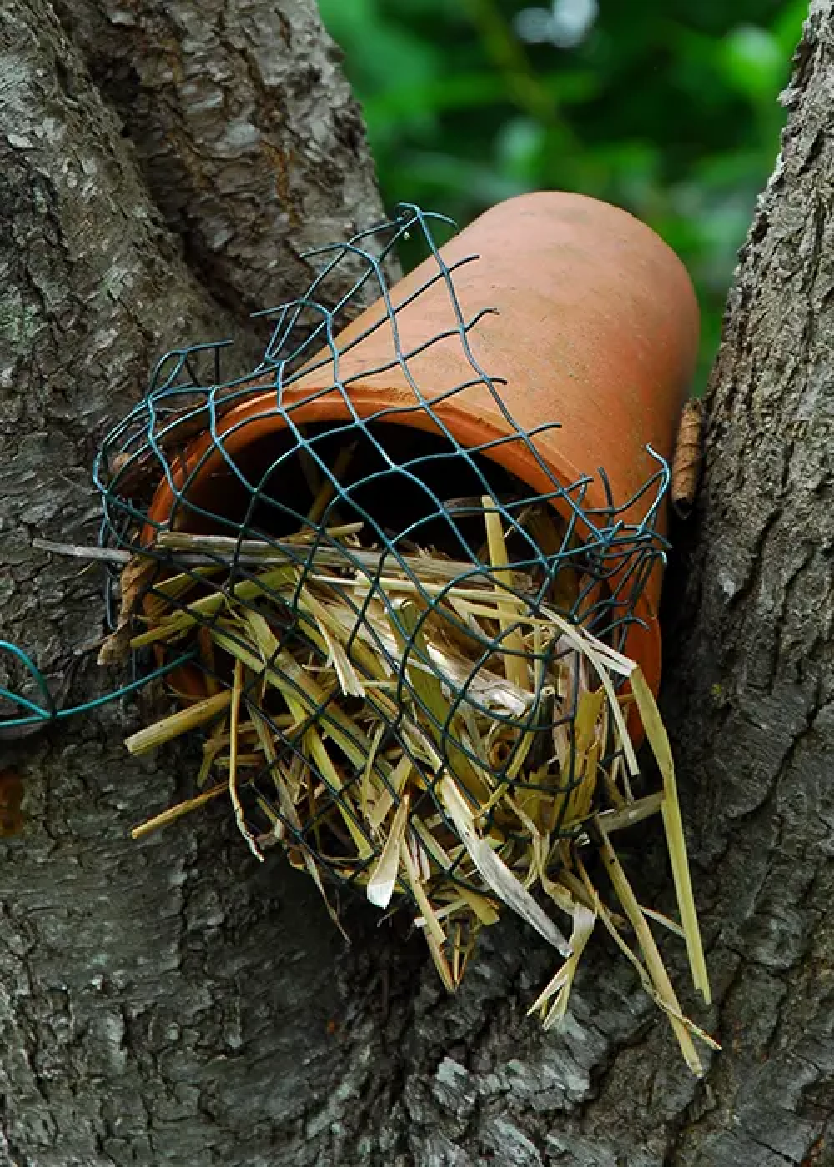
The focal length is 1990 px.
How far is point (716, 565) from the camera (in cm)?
50.5
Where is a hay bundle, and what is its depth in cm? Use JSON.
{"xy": [422, 737], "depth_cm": 48.9}
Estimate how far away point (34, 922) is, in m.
0.539
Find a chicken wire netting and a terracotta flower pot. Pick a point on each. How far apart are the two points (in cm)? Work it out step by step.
Chicken wire netting: at (371, 591), depth ≈ 47.3 cm
Terracotta flower pot: at (541, 352), depth ≈ 49.9 cm
Gap across the image ≈ 7.3 cm
Depth gap = 49.9 − 47.3 = 2.6 cm
Distance = √(gap across the image² + depth gap²) = √(7.3² + 2.6²) = 7.7 cm
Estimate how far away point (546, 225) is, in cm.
56.0
